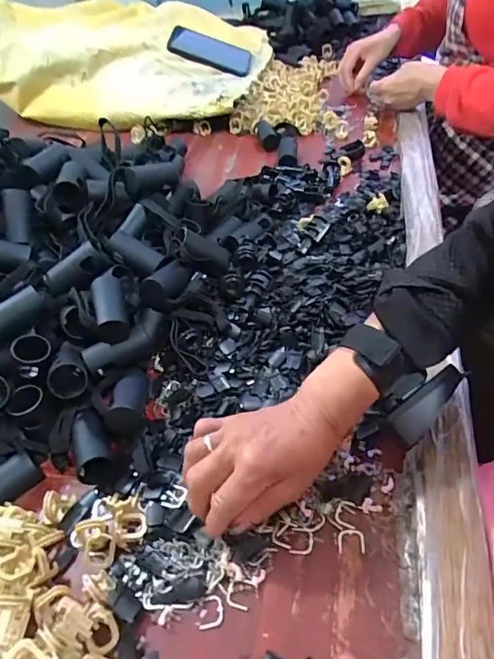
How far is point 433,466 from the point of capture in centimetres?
35.2

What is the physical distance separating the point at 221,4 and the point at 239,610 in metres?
1.827

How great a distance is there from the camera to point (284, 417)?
0.329 m

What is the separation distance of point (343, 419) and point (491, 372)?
1.071 ft

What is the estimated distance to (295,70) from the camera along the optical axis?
95.2cm

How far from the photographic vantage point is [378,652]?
28.6 centimetres

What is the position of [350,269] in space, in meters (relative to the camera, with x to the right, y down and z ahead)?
(0.114, -0.067, 0.499)

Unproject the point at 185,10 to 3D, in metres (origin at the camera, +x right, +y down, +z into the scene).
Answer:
(-0.128, -0.663, 0.941)

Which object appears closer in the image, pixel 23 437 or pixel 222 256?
pixel 23 437

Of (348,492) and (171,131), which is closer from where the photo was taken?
(348,492)

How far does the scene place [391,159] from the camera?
69.5 centimetres

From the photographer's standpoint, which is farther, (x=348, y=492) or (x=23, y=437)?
(x=23, y=437)

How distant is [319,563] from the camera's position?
326 mm

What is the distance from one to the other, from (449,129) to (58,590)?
0.805m

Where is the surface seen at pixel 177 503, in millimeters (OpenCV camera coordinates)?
(-55, 138, 364)

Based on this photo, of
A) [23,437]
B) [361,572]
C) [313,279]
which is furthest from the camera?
[313,279]

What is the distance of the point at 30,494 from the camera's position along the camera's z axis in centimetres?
39.1

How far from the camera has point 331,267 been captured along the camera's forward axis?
0.507 meters

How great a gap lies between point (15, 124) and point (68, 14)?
0.298 meters

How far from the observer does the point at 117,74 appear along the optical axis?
2.801 ft

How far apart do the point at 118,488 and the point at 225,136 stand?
0.682 metres

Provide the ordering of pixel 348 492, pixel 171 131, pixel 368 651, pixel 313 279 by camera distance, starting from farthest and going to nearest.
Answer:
pixel 171 131, pixel 313 279, pixel 348 492, pixel 368 651

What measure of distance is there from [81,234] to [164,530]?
332 millimetres
